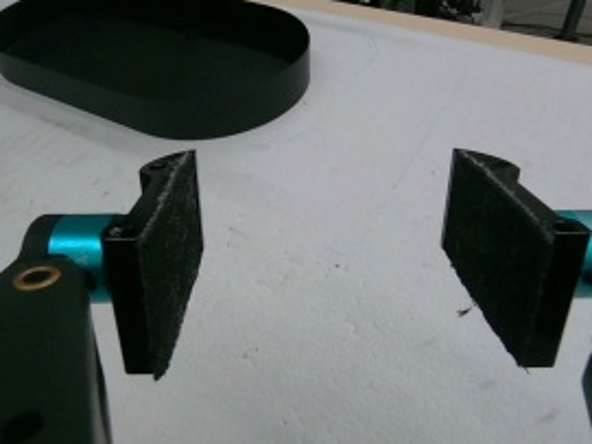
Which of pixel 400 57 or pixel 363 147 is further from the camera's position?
pixel 400 57

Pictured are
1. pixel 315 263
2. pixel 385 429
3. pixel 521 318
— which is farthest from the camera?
pixel 315 263

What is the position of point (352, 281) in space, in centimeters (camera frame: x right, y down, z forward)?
(2.7, 2.8, 22.7)

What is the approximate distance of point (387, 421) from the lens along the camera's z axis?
0.18m

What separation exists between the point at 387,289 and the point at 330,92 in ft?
0.58

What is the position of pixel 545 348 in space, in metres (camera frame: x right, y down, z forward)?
(0.042, 0.021, 0.081)

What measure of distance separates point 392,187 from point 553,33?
183.0 cm

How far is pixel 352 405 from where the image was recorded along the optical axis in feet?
0.61

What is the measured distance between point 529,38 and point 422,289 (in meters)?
0.29

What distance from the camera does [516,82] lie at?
343 millimetres

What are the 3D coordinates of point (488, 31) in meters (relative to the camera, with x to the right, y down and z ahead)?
(0.167, -0.166, 0.412)

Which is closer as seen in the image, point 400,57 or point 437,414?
point 437,414

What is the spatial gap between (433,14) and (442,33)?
159.7 cm

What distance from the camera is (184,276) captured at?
0.321 feet

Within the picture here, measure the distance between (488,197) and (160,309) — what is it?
0.213 feet

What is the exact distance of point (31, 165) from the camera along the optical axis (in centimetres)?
30.2

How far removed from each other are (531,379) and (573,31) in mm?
1104

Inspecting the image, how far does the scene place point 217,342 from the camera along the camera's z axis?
0.682 feet

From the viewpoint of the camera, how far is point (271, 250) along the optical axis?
0.24 metres

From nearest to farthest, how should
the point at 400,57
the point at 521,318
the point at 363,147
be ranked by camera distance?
the point at 521,318 < the point at 363,147 < the point at 400,57

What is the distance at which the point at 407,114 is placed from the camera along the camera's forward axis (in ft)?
1.05

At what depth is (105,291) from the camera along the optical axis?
80 mm

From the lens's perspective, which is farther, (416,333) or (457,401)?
(416,333)
